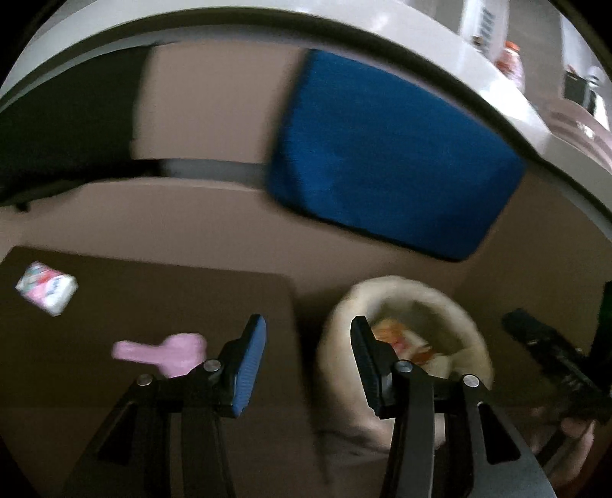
**Next: depth of point (x=209, y=264) minus depth of the dark brown low table seen at (x=153, y=299).
A. 63 mm
B. 93 mm**
A

**How far into the scene is the pink scrap seen at (x=161, y=351), counting from the camera?
A. 31 mm
B. 101 mm
C. 183 mm
D. 56 mm**
C

**What's the depth of the bin seen at (x=471, y=330) in this frame?
A. 266 mm
B. 162 mm**
A

**Point (x=365, y=436) is it farther from camera than point (x=312, y=266)?
A. Yes
B. No**
B

**Point (x=259, y=422) or point (x=407, y=176), which one's closer?
A. point (x=259, y=422)
B. point (x=407, y=176)**
A

**Is the separation between point (x=359, y=254) and the camera under 540 mm?
A. No
B. Yes**
B

